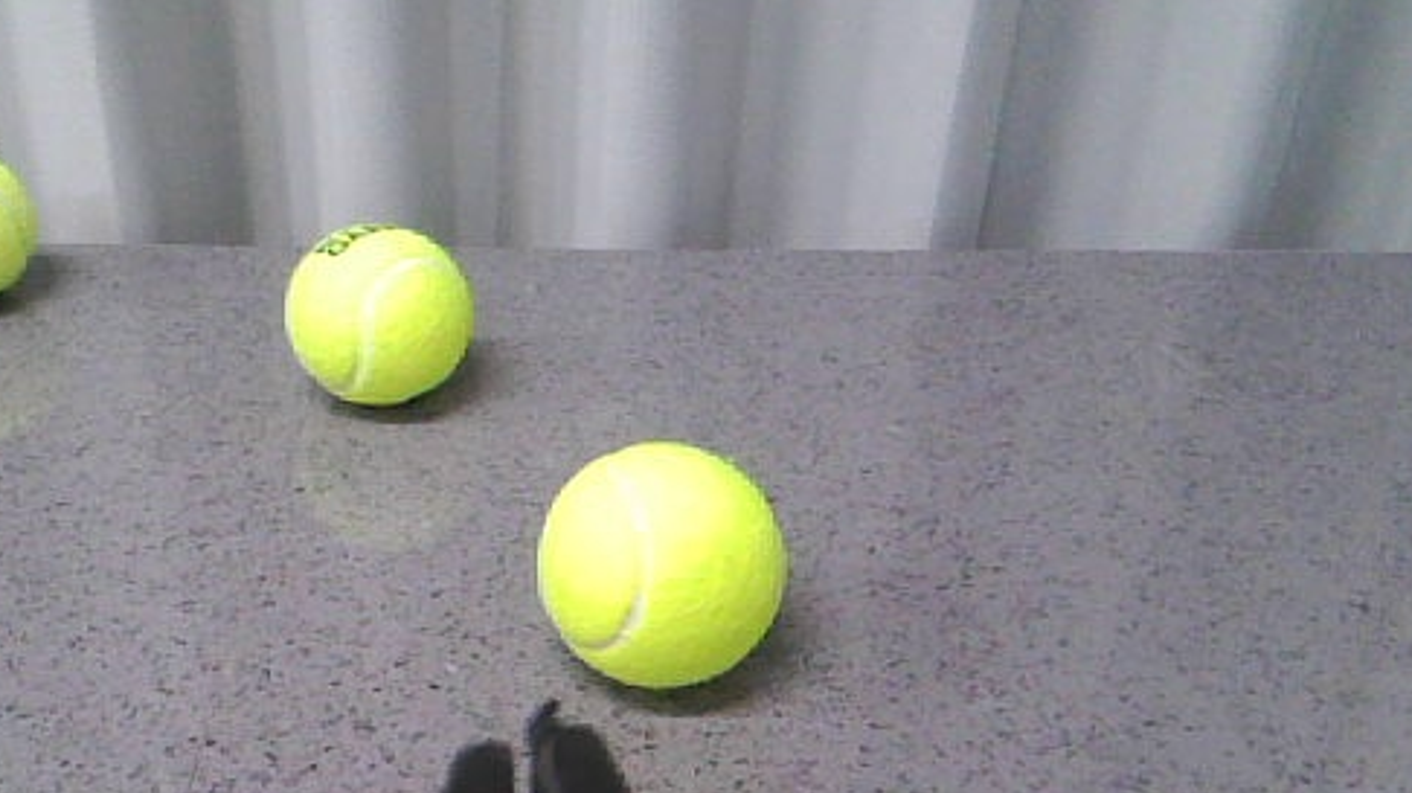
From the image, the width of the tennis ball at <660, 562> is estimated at 6.7 centimeters.
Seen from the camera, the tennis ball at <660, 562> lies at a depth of 36.3 centimeters.
